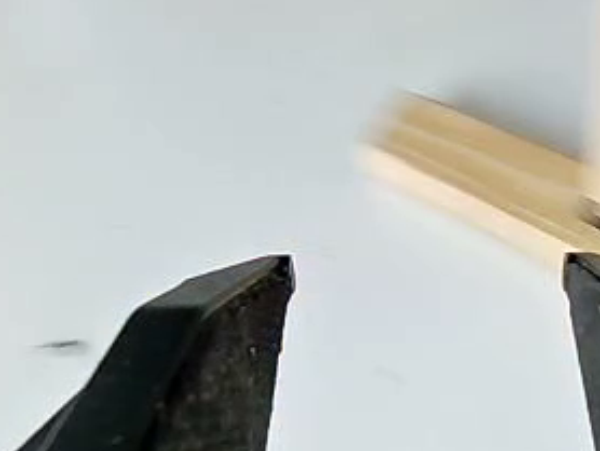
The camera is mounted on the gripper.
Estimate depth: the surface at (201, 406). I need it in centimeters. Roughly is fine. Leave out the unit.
7
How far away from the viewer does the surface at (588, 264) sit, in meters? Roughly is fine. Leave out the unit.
0.09
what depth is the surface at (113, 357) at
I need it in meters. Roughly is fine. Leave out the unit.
0.07
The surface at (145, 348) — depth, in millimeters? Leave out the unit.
72
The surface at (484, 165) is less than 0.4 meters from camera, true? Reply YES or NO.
YES
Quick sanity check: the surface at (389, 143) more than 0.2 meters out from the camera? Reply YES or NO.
YES
